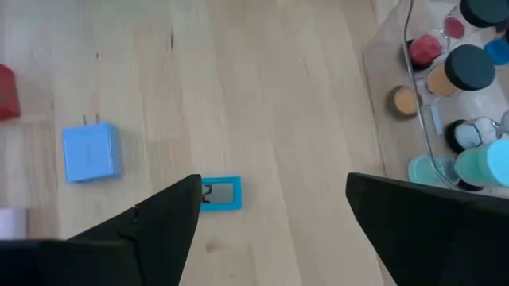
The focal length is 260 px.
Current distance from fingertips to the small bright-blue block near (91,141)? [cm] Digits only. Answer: 22.7
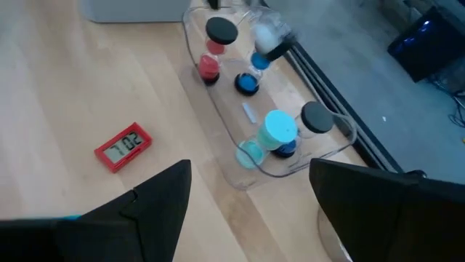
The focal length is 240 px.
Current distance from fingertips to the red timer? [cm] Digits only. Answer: 24.2
